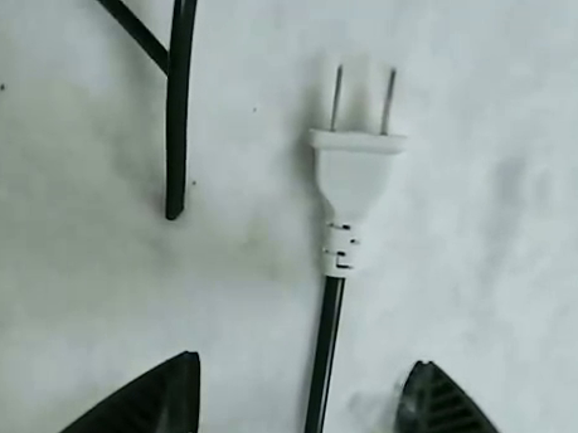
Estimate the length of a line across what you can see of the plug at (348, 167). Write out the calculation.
Actual size ~ 2.0 cm
Opposite edges: (317, 154), (387, 183)
Size in pixels = sqrt((387 - 317)**2 + (183 - 154)**2) = 76 px
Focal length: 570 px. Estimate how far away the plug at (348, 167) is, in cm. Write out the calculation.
Depth = focal length * actual size / size in pixels = 570 * 2.0 / 76 = 15.0 cm
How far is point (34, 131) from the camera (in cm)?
15.5
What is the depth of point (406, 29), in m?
0.146
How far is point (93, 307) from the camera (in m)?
0.164
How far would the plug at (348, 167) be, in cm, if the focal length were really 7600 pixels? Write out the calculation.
Depth = focal length * actual size / size in pixels = 7600 * 2.0 / 76 = 200.0 cm
